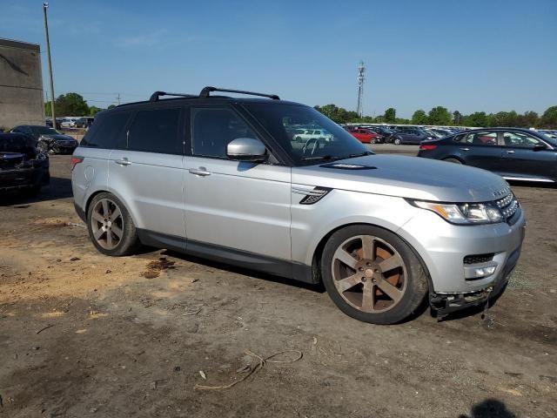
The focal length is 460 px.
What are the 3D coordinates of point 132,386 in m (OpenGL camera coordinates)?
(-0.87, -1.06, -2.77)

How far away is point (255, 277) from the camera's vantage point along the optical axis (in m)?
4.68

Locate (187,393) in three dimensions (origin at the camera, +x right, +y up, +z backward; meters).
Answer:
(-0.53, -1.07, -2.70)

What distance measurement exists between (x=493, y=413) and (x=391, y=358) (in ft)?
2.34

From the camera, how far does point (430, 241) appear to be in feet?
10.6

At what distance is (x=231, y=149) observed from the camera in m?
3.81

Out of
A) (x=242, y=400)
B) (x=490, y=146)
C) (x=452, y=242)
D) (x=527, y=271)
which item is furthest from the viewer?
(x=490, y=146)

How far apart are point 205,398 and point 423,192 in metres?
1.96

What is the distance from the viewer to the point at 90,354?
315 cm

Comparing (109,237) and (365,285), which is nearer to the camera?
(365,285)

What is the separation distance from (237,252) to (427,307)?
67.8 inches

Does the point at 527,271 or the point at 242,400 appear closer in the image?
the point at 242,400

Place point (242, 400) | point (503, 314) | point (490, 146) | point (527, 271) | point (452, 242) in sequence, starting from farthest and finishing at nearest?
point (490, 146) > point (527, 271) > point (503, 314) > point (452, 242) > point (242, 400)

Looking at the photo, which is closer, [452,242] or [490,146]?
[452,242]

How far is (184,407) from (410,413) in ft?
4.05

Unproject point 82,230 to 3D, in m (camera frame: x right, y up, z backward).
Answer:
(-2.86, -0.31, -6.78)

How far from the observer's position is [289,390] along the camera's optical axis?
2729mm

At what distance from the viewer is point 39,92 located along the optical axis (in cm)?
4059

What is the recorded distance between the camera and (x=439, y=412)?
2535 millimetres

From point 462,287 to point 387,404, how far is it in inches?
43.0

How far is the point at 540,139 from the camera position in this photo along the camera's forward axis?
1175cm

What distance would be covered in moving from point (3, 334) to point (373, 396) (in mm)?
2711

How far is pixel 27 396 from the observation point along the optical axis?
2.67m
